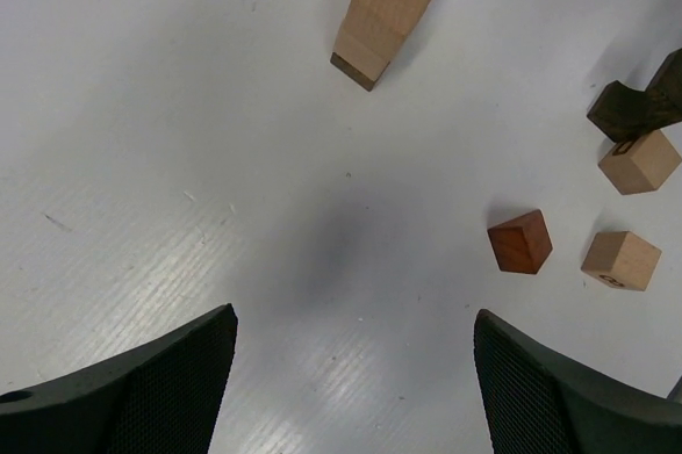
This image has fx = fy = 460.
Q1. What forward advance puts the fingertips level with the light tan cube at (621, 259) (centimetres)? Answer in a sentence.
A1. The forward offset of the light tan cube at (621, 259) from the gripper's fingertips along the gripper's pointing direction is 10.4 centimetres.

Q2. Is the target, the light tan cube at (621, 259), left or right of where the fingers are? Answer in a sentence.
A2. To line up with the light tan cube at (621, 259), the gripper must shift right.

